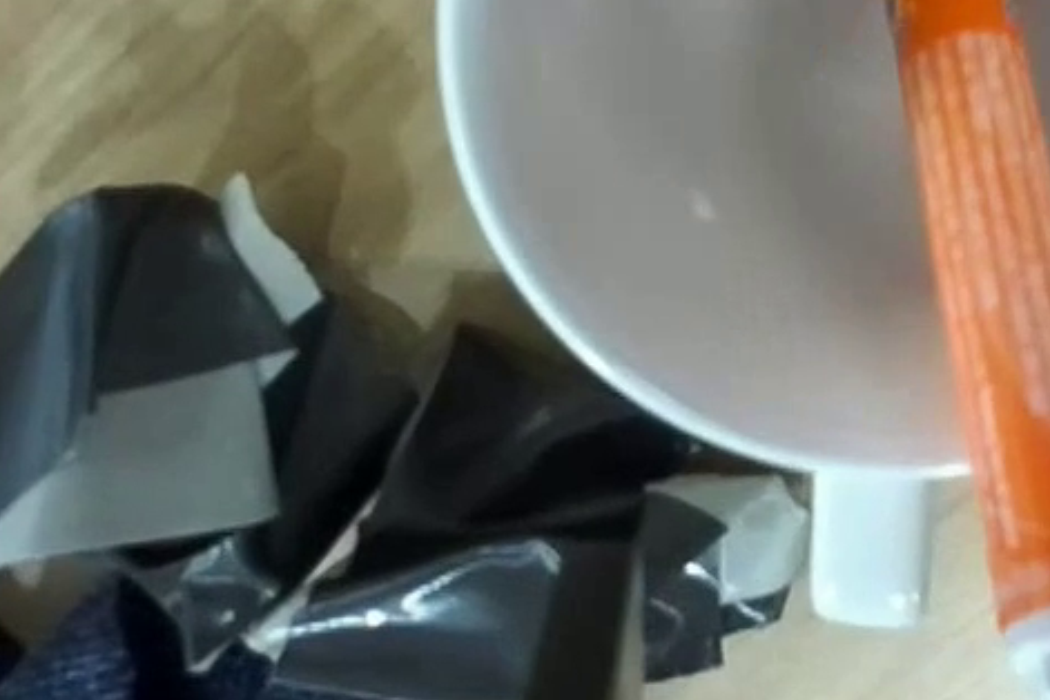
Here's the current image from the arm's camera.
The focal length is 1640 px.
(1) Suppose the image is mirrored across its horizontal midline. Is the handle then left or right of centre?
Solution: right
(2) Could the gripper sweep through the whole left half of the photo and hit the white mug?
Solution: no
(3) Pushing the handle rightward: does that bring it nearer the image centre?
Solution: no
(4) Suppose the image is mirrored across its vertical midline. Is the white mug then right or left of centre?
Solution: left
